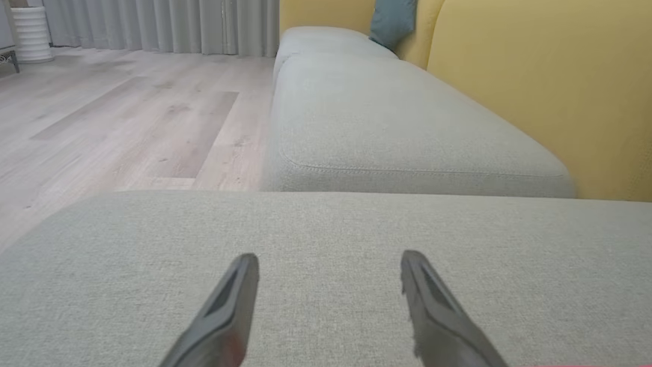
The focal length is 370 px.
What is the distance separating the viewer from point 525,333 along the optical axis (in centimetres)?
23.9

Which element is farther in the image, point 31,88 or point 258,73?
point 258,73

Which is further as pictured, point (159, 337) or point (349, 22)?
point (349, 22)

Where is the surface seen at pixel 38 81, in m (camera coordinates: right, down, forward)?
(-1.772, -0.631, 2.302)

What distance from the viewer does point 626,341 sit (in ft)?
0.78

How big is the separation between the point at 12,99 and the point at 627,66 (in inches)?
100.54

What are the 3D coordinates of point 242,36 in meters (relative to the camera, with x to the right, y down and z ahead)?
(-0.767, -1.349, 3.571)

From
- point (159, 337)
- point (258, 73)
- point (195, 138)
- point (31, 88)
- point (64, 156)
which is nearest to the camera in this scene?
point (159, 337)

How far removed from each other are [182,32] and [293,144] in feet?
11.02

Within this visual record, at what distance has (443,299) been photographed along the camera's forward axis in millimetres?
84

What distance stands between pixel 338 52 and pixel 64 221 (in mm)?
1350

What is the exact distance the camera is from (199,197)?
424 mm

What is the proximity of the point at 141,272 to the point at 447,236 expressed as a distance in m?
0.27

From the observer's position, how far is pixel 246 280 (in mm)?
90

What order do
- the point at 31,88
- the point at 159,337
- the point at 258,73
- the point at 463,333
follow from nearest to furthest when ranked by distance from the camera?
the point at 463,333 → the point at 159,337 → the point at 31,88 → the point at 258,73

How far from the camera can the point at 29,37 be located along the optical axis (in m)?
2.69

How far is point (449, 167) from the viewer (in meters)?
0.62

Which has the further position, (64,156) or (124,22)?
(124,22)

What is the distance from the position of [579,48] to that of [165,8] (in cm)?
351.0

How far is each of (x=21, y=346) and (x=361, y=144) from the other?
52.6 cm

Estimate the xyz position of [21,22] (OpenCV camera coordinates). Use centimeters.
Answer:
(-212.4, -112.2, 262.4)

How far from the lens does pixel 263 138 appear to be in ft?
5.42

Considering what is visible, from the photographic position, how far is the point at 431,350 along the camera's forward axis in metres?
0.08
